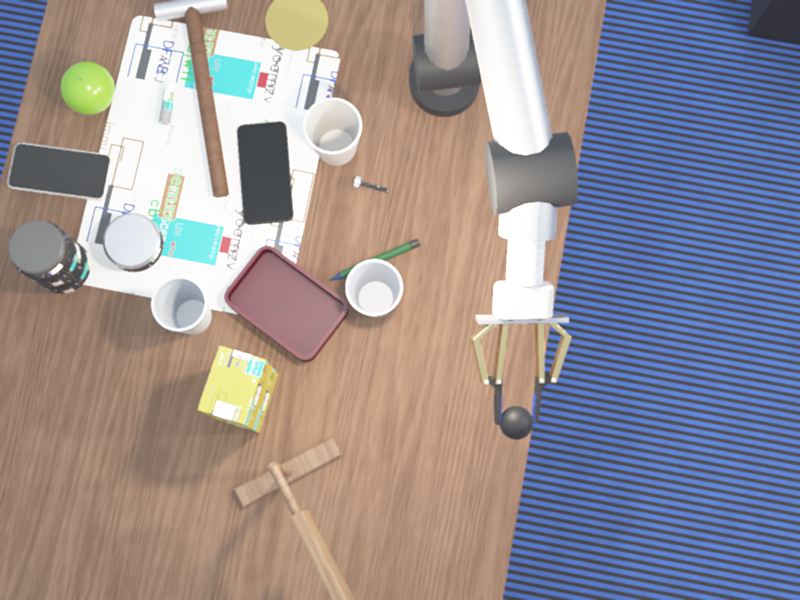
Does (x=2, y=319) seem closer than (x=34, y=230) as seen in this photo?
No

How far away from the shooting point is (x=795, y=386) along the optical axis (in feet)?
8.406

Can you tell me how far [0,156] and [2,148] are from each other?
0.063 feet

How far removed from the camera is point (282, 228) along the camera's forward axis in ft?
5.797

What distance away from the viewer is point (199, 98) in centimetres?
178.1

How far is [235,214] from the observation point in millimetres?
1771

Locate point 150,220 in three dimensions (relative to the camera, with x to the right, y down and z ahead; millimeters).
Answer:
(-369, -118, 1736)

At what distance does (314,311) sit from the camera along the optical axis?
1.741 metres

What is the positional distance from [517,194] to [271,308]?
57.9 cm

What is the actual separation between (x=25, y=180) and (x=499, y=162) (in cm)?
84.2

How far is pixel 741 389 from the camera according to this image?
2562 millimetres

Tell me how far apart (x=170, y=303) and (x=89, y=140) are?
0.301 metres

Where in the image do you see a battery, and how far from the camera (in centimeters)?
[167, 103], 178.4 centimeters

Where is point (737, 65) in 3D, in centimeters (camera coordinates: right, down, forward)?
(77.5, -53.8, 269.5)

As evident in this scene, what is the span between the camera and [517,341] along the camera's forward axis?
1.736 metres

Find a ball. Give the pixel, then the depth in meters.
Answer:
[516, 422], 1.363 meters

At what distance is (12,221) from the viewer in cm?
177.3

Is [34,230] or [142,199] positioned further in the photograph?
[142,199]
